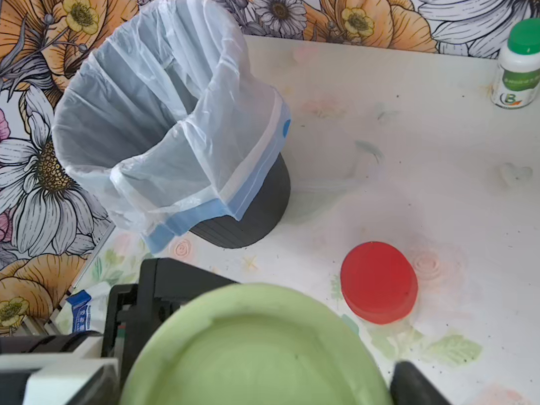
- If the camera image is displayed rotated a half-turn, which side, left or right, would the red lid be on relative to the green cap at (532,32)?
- right
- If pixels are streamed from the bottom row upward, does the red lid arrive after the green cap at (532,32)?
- no
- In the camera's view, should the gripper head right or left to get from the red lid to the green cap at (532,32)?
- right
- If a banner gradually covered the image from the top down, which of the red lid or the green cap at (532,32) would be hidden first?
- the green cap
